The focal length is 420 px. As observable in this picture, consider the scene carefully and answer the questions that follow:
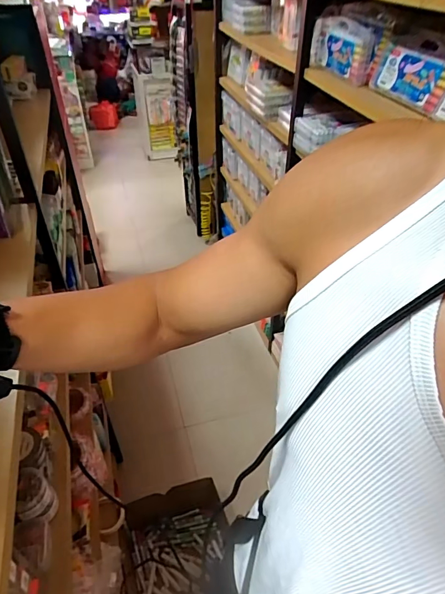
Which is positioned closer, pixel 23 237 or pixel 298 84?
pixel 23 237

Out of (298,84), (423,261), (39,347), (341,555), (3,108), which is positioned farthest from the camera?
(298,84)

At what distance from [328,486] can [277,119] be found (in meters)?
1.415

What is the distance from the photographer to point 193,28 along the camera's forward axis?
2.030 m

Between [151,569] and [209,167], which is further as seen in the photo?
[209,167]

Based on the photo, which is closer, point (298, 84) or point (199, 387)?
point (298, 84)

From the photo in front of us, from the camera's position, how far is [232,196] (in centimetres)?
220.8

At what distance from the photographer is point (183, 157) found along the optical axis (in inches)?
92.76

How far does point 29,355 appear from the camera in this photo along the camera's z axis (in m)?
0.347

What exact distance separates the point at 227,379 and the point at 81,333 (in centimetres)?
135.6

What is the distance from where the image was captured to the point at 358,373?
25.9 cm

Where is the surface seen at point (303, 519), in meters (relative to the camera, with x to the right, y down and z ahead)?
(0.065, 0.178, 0.334)

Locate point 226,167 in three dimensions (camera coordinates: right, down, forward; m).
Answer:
(0.018, -0.659, 2.129)

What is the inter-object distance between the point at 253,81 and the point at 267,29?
0.810 feet

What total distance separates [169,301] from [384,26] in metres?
0.953

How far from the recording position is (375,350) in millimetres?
245

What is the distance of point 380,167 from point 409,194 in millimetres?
25

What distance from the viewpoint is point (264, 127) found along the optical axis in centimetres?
157.5

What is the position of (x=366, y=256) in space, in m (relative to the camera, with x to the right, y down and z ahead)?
(0.090, -0.025, 0.260)

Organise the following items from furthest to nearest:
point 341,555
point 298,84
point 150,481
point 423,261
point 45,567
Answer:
1. point 150,481
2. point 298,84
3. point 45,567
4. point 341,555
5. point 423,261

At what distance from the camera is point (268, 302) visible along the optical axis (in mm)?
365

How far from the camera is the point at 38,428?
27.69 inches

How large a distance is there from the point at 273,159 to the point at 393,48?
636 mm
